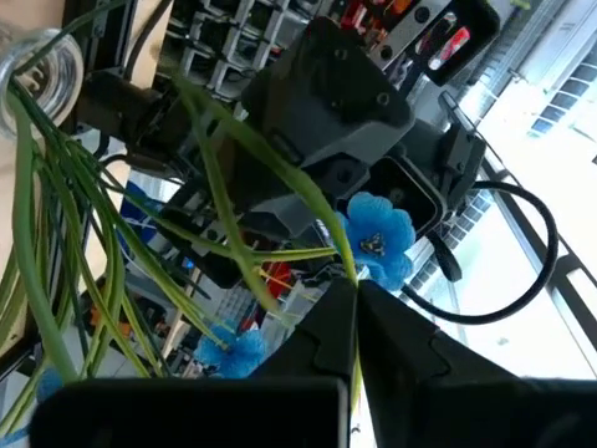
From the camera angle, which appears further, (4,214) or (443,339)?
(4,214)

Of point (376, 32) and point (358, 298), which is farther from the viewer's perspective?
point (376, 32)

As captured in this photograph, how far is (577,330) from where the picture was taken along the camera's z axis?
176.6cm

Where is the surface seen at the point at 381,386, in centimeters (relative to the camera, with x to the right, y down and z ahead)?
(1.6, 3.2, 7.8)

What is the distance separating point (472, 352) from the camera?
0.214 ft

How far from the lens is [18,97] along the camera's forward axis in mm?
161

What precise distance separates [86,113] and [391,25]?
341 mm

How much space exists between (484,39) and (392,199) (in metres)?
0.091

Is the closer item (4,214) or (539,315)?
(4,214)

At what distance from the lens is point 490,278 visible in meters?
3.477

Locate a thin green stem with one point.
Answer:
(347, 258)

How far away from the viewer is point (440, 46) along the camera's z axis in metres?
0.181

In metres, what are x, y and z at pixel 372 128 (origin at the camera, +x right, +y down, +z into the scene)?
(0.030, -0.038, 0.161)

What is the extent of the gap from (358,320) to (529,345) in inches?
135.33

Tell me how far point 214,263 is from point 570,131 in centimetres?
389.2

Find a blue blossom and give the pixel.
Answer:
[379, 240]

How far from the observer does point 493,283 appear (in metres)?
3.422

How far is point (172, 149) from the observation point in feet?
1.284

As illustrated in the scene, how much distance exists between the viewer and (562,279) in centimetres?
186.0
